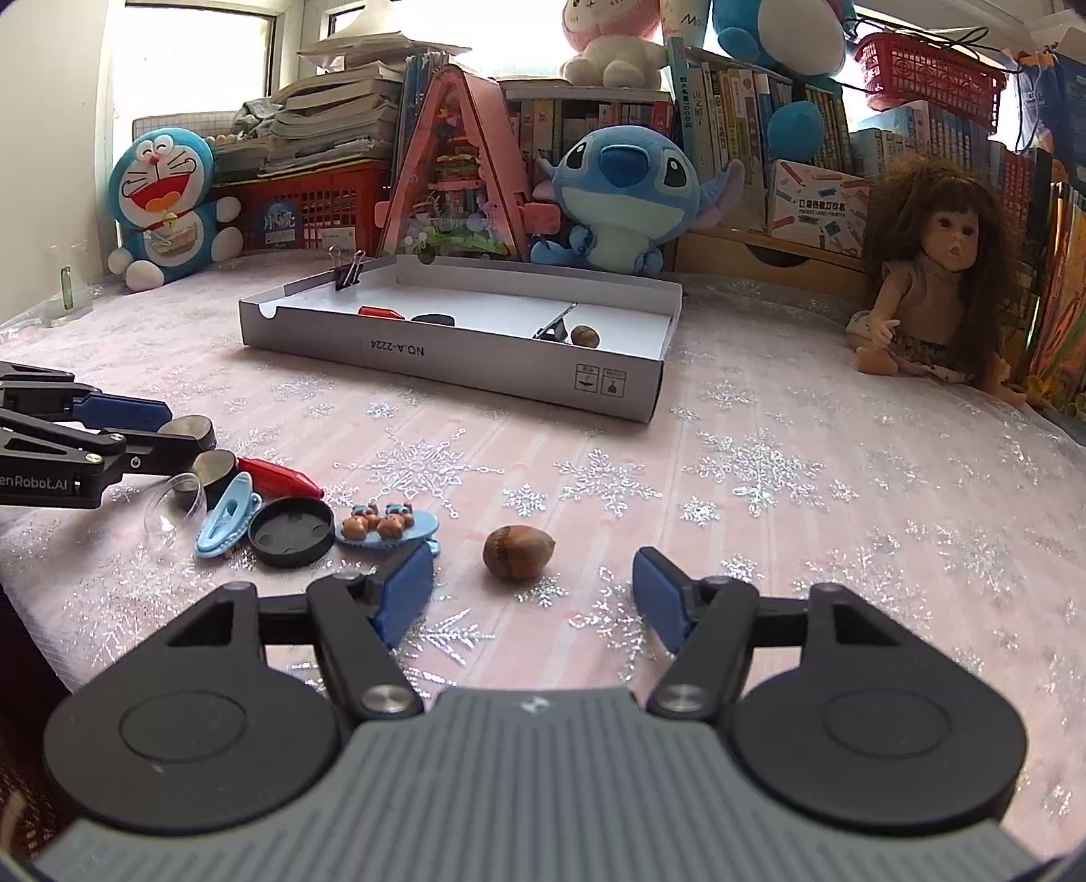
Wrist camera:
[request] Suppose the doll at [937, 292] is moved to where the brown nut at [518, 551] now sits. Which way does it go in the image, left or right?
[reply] Left.
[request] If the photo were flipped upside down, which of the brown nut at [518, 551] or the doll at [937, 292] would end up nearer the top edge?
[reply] The brown nut.
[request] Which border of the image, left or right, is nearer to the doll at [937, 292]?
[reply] Right.
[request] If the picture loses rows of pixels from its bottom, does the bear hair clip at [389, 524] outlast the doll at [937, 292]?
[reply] No.
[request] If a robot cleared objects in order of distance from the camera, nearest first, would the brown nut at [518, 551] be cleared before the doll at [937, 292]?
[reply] Yes.
